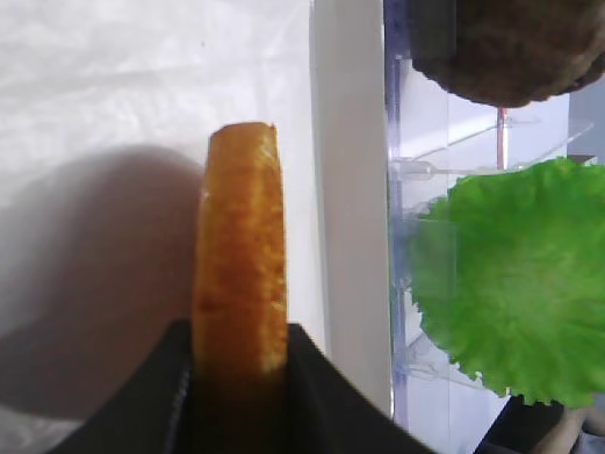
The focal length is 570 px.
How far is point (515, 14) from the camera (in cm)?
22.3
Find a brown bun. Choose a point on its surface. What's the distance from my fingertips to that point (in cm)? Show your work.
Where the fingertips would meet: pixel (239, 363), depth ~ 12.1 cm
Brown bun: pixel (239, 314), depth ~ 9.8 cm
Ahead = object depth - fingertip depth = 9.8 - 12.1 = -2.3 cm
Right of the fingertips ~ 0.0 cm
Down from the fingertips ~ -1.4 cm
Total distance = sqrt(ahead**2 + right**2 + down**2) = sqrt((-2.3)**2 + 0.0**2 + (-1.4)**2) = 2.7 cm
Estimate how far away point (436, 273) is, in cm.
28.3
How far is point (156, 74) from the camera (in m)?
0.161
